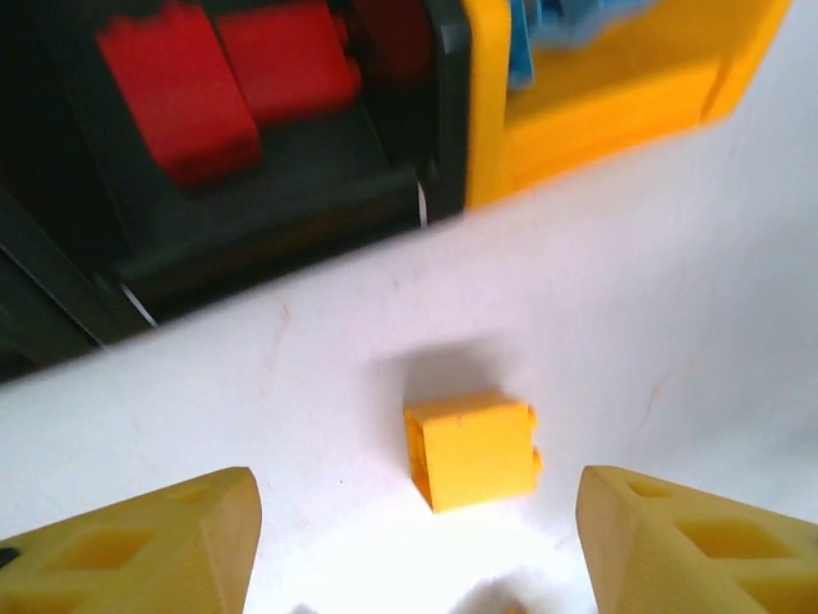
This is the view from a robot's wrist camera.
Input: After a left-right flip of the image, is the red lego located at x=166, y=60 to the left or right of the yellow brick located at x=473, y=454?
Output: Right
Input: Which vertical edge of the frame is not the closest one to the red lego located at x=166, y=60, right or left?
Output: Right
